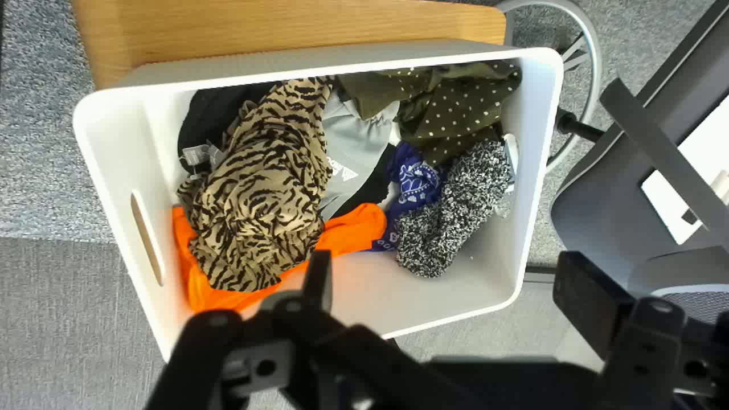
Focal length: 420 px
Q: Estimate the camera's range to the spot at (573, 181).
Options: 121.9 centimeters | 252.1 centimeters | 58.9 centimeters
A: 58.9 centimeters
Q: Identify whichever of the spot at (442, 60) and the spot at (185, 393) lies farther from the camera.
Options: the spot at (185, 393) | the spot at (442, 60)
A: the spot at (442, 60)
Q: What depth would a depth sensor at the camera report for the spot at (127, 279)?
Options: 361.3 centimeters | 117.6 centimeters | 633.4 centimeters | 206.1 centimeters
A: 117.6 centimeters
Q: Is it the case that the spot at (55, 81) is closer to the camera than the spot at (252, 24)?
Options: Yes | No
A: No
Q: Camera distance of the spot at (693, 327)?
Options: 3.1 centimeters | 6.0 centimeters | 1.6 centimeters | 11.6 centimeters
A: 11.6 centimeters
